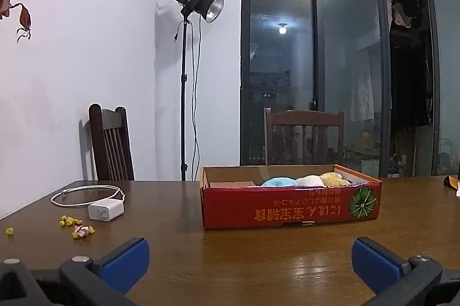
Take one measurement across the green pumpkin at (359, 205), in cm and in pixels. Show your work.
Actual span ≈ 5.9 cm
Endpoints: (351, 214), (374, 191)
Span in pixels = √((374 - 351)² + (214 - 191)²) = 33 px
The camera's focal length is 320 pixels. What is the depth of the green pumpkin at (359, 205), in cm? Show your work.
Distance from the camera = focal length · actual span / span in pixels = 320 · 5.9 / 33 = 57.2 cm
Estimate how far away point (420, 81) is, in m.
2.509
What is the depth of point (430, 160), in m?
2.552
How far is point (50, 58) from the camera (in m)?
0.690
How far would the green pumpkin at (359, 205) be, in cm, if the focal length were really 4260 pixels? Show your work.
Distance from the camera = focal length · actual span / span in pixels = 4260 · 5.9 / 33 = 761.6 cm
